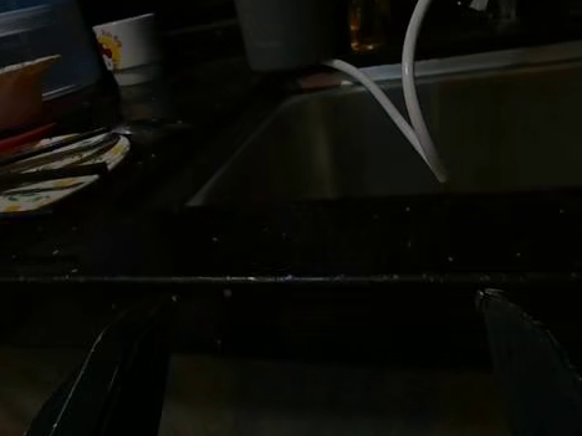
Are the camera and the point at (534, 45) separated by more than 23 centimeters? Yes or no?
=> Yes
What is the depth value of the point at (320, 271)?
=> ~17.6 centimeters
Tell me how much more distant the point at (208, 98) is than the point at (336, 379).
=> ~29.2 centimeters
